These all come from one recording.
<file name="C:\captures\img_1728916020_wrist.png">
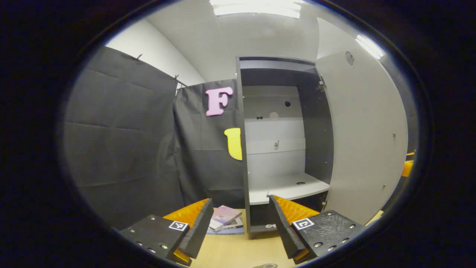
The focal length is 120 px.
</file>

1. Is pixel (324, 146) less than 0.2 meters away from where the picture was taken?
nope
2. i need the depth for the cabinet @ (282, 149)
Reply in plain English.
The cabinet @ (282, 149) sits about 0.666 meters away.
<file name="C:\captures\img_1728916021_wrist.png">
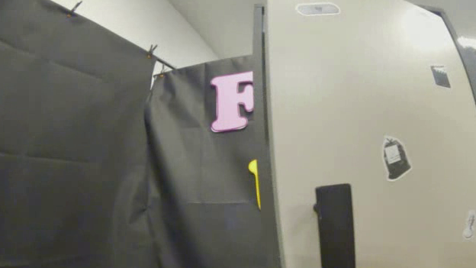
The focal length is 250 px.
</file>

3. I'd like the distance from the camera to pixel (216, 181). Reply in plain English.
1.067 meters from the camera.
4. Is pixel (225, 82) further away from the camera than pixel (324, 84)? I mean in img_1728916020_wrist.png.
yep
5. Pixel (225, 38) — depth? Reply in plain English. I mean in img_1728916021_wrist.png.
2.873 meters from the camera.
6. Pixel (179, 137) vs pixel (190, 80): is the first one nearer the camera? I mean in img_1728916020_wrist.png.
yep
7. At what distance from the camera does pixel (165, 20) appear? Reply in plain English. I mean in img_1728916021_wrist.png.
2.081 meters or so.
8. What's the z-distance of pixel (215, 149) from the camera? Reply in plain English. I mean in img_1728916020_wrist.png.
Depth: 1.046 meters.
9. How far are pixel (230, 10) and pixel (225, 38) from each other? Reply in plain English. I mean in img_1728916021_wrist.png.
~0.555 meters
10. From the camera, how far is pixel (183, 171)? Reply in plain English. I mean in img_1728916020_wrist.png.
Roughly 1.003 meters from the viewpoint.
